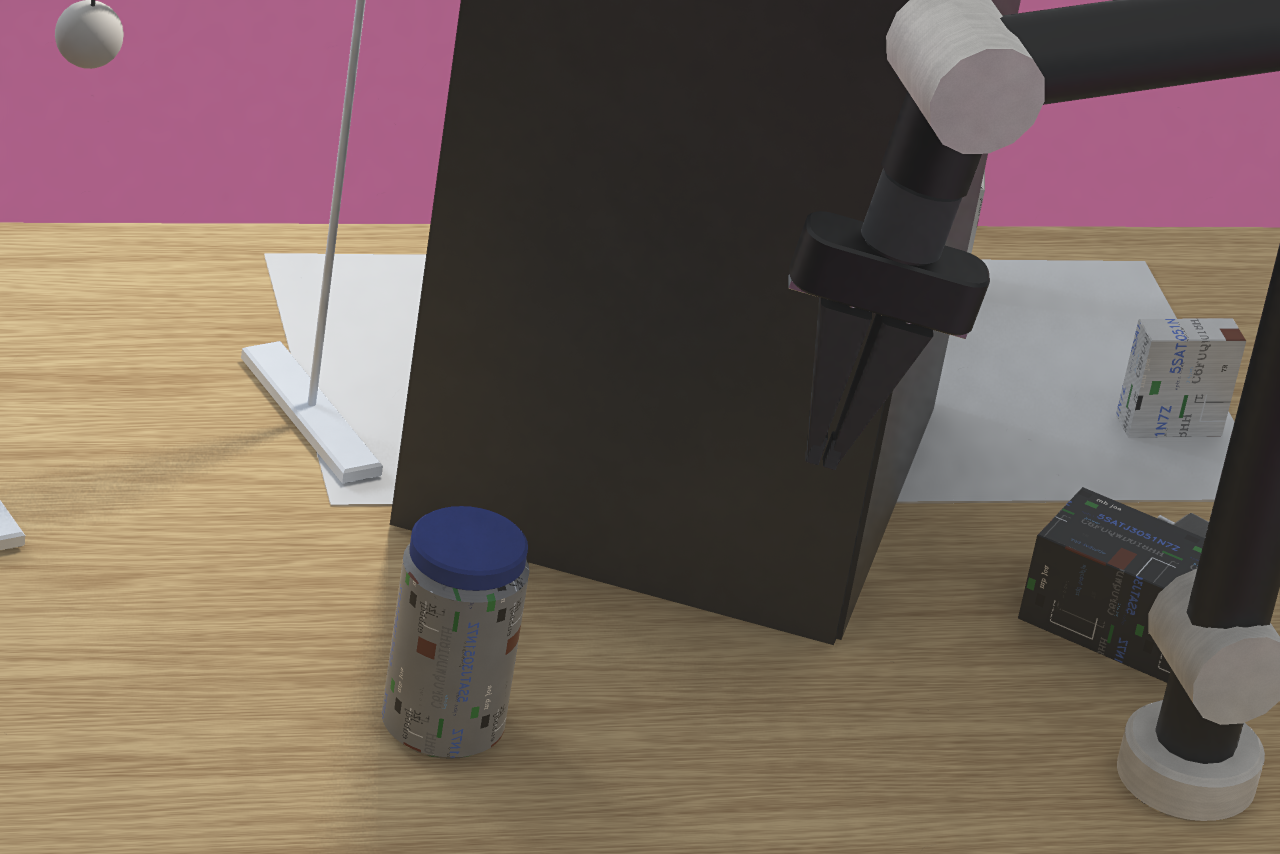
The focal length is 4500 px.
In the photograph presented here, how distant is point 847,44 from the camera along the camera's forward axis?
273.2cm

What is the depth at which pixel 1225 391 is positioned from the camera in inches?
126.73

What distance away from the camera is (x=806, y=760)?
2.855 metres

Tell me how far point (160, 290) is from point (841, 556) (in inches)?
22.85

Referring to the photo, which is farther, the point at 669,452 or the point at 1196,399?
the point at 1196,399

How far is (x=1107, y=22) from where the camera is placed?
2530 mm

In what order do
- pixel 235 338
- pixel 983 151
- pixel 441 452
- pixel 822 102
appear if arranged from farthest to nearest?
pixel 235 338 → pixel 441 452 → pixel 822 102 → pixel 983 151

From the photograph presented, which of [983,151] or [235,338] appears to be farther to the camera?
[235,338]

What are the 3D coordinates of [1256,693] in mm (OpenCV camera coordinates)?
(385, 167, 2815)

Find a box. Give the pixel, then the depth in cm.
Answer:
(1106, 578), 296.8 cm

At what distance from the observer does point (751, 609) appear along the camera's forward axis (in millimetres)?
2963

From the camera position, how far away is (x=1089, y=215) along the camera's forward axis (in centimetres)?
536.3

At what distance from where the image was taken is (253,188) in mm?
5141

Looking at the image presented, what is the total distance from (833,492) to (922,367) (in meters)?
0.169

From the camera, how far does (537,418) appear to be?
9.611 feet

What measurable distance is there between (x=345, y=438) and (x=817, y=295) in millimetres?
572

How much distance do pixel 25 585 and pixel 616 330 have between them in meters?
0.414

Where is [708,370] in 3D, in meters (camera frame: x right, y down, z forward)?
(0.044, -0.036, 2.877)
